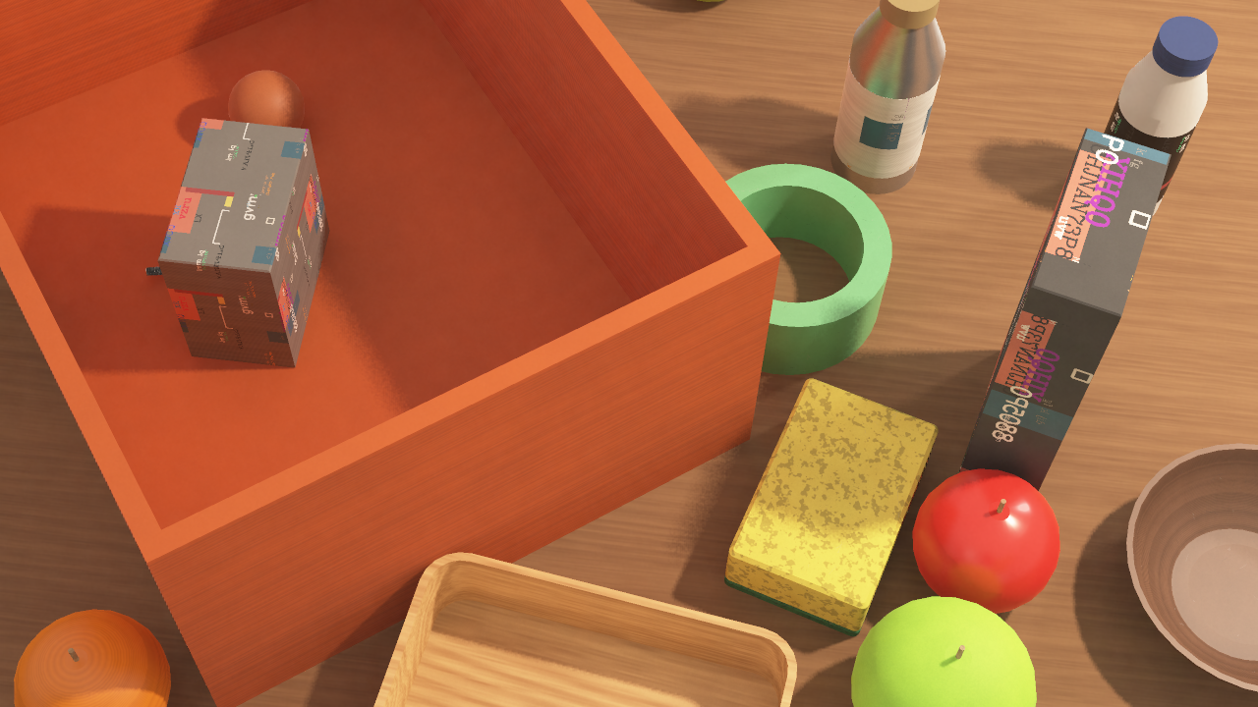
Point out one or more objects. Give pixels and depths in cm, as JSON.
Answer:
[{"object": "box", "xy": [246, 243], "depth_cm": 87.7}, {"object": "bottle", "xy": [888, 95], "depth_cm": 94.6}]

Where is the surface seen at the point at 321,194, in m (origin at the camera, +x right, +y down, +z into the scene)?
(-0.166, -0.086, 0.963)

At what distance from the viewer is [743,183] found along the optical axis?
3.153ft

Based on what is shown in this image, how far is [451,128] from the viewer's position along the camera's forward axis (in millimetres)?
1034

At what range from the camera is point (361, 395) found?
3.077 ft

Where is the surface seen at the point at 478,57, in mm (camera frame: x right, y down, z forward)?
(-87, -171, 1028)

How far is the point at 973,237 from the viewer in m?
1.00

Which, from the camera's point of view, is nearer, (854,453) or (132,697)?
(132,697)

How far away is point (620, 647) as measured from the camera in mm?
866

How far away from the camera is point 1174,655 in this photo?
2.868 feet

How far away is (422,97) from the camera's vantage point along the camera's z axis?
1.04 metres

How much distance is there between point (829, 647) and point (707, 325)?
18.2cm

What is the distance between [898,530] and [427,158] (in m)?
0.35

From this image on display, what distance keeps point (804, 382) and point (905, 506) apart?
0.351 ft

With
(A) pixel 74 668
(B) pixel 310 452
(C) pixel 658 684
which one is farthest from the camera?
(B) pixel 310 452

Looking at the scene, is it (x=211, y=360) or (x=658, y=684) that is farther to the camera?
(x=211, y=360)

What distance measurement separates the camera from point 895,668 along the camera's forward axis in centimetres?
79.3

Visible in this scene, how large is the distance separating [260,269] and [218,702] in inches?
8.20
